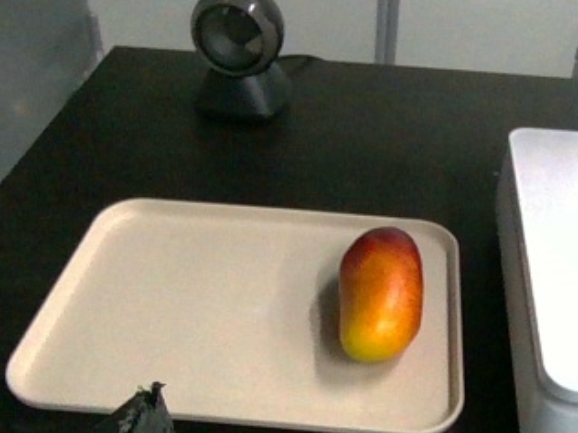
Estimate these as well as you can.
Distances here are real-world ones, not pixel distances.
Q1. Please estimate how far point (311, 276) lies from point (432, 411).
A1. Approx. 0.157 meters

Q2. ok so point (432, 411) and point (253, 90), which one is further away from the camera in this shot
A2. Point (253, 90)

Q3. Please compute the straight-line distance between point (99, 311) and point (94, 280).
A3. Approx. 0.035 meters

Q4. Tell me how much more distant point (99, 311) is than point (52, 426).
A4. Approx. 0.076 meters

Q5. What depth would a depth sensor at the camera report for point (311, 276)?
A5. Approx. 0.585 meters

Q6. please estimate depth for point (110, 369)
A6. Approx. 0.520 meters

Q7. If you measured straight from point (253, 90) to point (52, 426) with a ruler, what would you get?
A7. Approx. 0.394 meters

